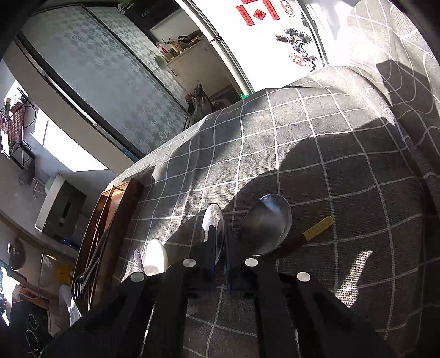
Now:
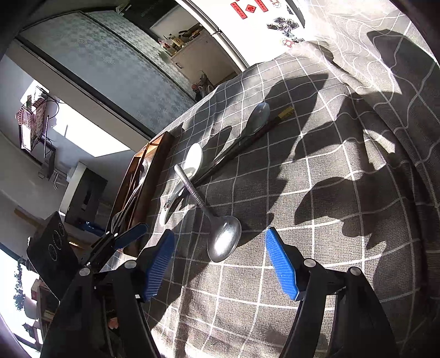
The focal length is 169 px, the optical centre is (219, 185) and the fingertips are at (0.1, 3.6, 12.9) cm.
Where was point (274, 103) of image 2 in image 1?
[296, 184]
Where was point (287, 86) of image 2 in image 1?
[321, 152]
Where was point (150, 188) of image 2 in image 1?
[112, 255]
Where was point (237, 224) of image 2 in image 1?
out of view
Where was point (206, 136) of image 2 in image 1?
[178, 213]
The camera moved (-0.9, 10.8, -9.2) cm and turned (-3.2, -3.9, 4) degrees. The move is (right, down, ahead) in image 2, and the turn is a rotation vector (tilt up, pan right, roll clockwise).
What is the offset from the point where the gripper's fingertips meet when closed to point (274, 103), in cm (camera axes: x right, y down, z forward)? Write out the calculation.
Match in image 1: (296, 184)
Lens distortion: too large to triangulate
Estimated depth ≈ 21.3 cm
Right of the camera ≈ 7.9 cm
Down from the camera ≈ -11.8 cm
Offset = (right, down, depth) - fingertips = (7.9, -11.8, 21.3) - (0.1, 3.6, 12.9) = (7.8, -15.4, 8.4) cm
Is that point where the fingertips would close? no
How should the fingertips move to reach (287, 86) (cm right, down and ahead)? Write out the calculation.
Match in image 1: (321, 152)
Lens distortion: too large to triangulate
Estimated depth ≈ 21.1 cm
Right of the camera ≈ 10.4 cm
Down from the camera ≈ -15.1 cm
Offset = (right, down, depth) - fingertips = (10.4, -15.1, 21.1) - (0.1, 3.6, 12.9) = (10.3, -18.7, 8.2) cm
Is that point where the fingertips would close? no
